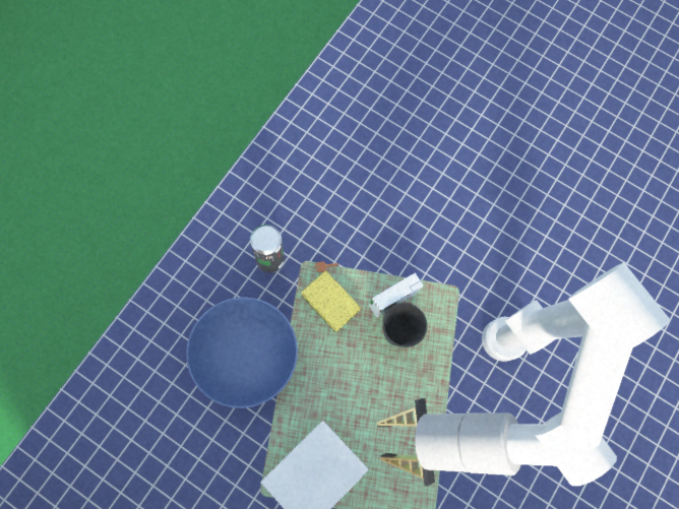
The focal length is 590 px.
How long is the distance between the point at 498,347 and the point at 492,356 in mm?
26

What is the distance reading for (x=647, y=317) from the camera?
54.0cm

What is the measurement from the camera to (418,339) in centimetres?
103.4

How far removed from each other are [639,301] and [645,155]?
0.814m

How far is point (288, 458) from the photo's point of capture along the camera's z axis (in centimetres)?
97.0

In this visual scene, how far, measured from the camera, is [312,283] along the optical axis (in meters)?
1.090

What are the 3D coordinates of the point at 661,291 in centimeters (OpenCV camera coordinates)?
(61.7, 7.1, 115.5)

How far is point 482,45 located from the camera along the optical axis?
128.8 cm

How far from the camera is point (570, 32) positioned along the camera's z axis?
4.296 ft

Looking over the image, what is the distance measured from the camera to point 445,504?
1.023 metres

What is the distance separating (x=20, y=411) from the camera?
69.42 inches

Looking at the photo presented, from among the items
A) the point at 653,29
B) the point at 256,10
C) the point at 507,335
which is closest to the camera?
the point at 507,335

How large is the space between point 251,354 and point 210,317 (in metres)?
0.101

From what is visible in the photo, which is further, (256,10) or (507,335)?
(256,10)

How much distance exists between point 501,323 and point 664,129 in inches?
22.23

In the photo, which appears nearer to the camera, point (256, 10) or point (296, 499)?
point (296, 499)

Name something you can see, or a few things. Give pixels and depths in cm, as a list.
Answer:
- cup (405, 325): 110.3 cm
- box (314, 476): 96.5 cm
- sponge (330, 301): 108.3 cm

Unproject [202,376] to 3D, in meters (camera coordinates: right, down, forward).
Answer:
(-0.240, 0.214, 1.026)
